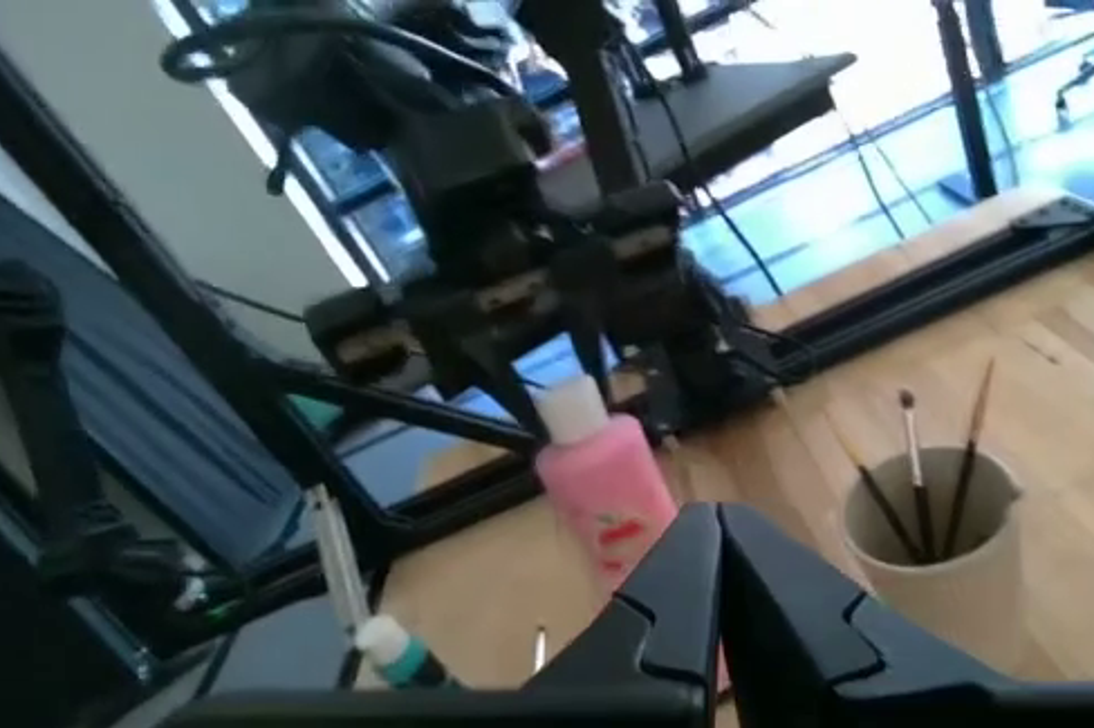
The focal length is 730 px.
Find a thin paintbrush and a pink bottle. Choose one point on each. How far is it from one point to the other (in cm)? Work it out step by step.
Thin paintbrush: at (985, 390), depth ~ 53.9 cm
Pink bottle: at (595, 467), depth ~ 32.9 cm
Gap in the image plane ~ 27.5 cm
Depth gap = 53.9 - 32.9 = 21.0 cm
Distance = sqrt(gap in the image plane**2 + depth gap**2) = sqrt(27.5**2 + 21.0**2) = 34.6 cm
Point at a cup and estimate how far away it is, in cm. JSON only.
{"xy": [960, 592], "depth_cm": 31.8}
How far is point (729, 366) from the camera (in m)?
0.662
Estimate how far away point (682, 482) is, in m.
0.622
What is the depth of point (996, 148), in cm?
267.6
